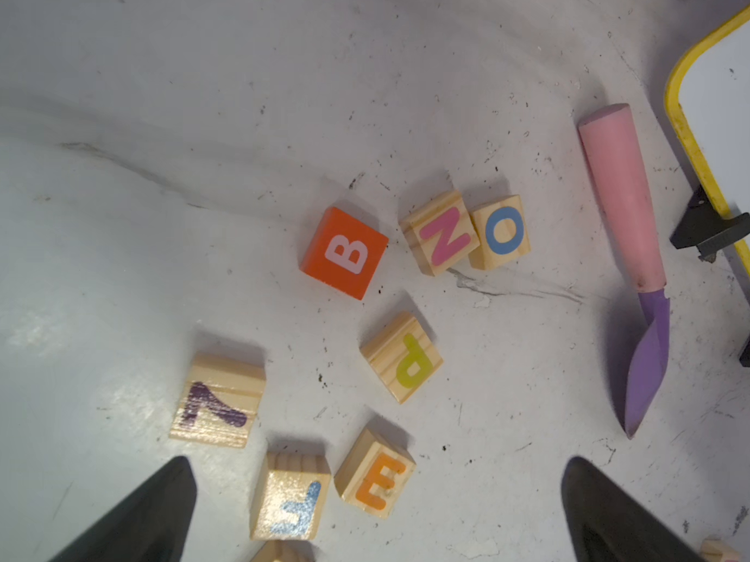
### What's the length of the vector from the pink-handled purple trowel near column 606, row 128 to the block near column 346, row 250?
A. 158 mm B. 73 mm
A

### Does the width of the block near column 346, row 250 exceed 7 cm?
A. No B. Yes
A

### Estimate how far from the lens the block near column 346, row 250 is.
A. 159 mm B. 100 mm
A

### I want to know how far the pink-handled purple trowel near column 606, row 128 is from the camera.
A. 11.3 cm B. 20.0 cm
B

